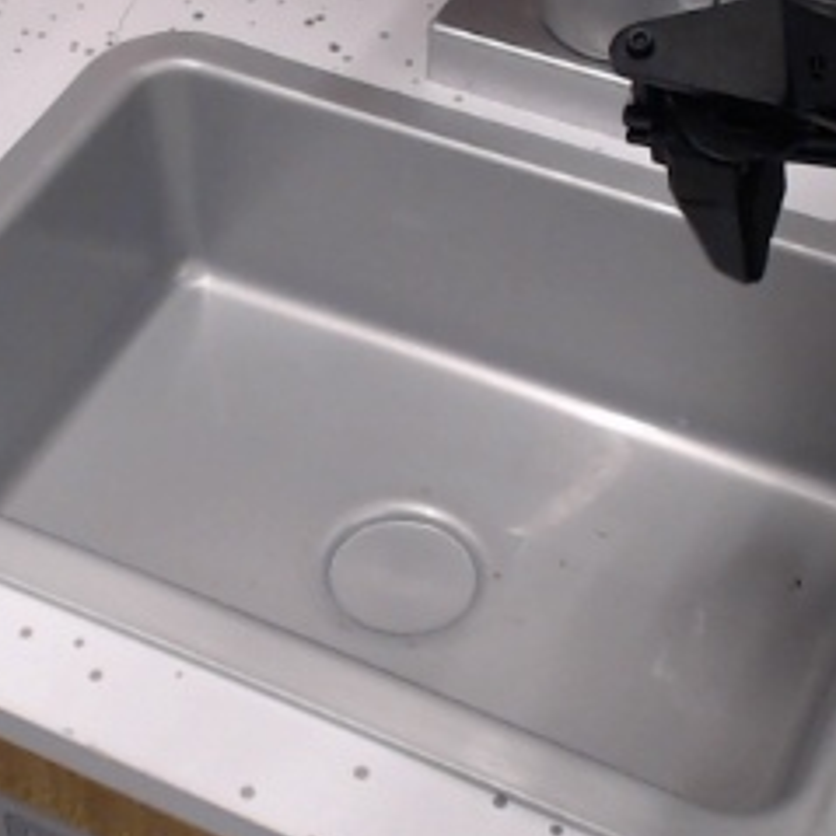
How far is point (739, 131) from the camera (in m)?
0.43
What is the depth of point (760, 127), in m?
0.43
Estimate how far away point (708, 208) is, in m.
0.45
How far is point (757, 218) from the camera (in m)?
0.46
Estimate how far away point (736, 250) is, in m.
0.46
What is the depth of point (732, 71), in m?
0.42
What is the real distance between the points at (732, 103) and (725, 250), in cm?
3.8
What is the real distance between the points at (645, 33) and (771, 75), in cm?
2.8
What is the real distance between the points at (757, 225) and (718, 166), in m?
0.04
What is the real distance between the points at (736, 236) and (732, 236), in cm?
0.1
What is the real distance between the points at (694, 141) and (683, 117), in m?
0.006
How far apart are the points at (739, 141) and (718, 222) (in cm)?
2.3
